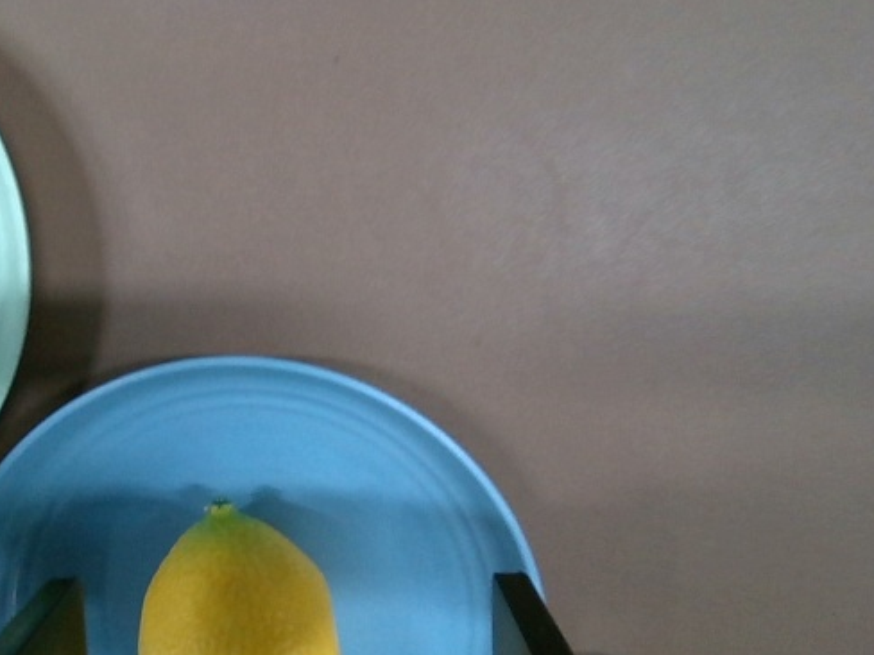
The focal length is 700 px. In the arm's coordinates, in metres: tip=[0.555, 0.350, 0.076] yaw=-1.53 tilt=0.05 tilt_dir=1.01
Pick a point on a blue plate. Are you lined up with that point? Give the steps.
Blue plate: pixel (350, 437)
Where the gripper would land: (310, 493)
Gap right in the image ≈ 0.014 m
Gap up in the image ≈ 0.020 m
Image right, in the arm's axes = (cos(yaw), sin(yaw)) = (cos(-1.53), sin(-1.53)) = (0.041, -0.999)
Image up, in the arm's axes = (-sin(yaw), cos(yaw)) = (0.999, 0.041)
Move = gap right · image right + gap up · image up = 0.014 · (0.041, -0.999) + 0.020 · (0.999, 0.041) = (0.021, -0.013) m
Target = tip + move = (0.555, 0.350) + (0.021, -0.013) = (0.576, 0.337) m
Length of the move = √(0.021² + (-0.013)²) = 0.025 m
Lined up (within 0.02 m)? 0.025 ≥ 0.02, so no
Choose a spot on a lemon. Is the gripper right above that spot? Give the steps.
Lemon: pixel (242, 637)
Where the gripper would land: (310, 493)
Gap right in the image ≈ -0.015 m
Gap up in the image ≈ -0.022 m
Image right, in the arm's axes = (cos(yaw), sin(yaw)) = (cos(-1.53), sin(-1.53)) = (0.041, -0.999)
Image up, in the arm's axes = (-sin(yaw), cos(yaw)) = (0.999, 0.041)
Move = gap right · image right + gap up · image up = -0.015 · (0.041, -0.999) + (-0.022) · (0.999, 0.041) = (-0.023, 0.014) m
Target = tip + move = (0.555, 0.350) + (-0.023, 0.014) = (0.532, 0.364) m
Length of the move = √((-0.023)² + 0.014²) = 0.027 m
Lined up (within 0.02 m)? 0.027 ≥ 0.02, so no
